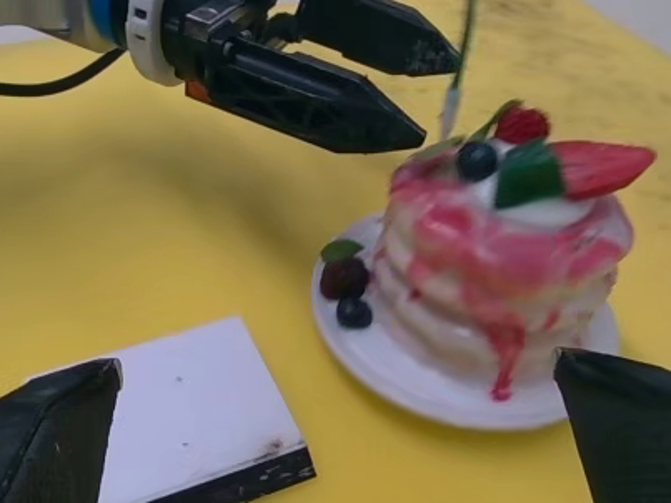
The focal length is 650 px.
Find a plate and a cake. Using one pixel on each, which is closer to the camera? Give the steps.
Plate: at (405, 380), depth ≈ 23.6 cm
Cake: at (505, 242), depth ≈ 20.5 cm
Compare the depths: 20.5 < 23.6
Closer: cake
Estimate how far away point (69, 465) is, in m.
0.081
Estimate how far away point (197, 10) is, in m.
0.236
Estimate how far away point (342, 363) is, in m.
0.252
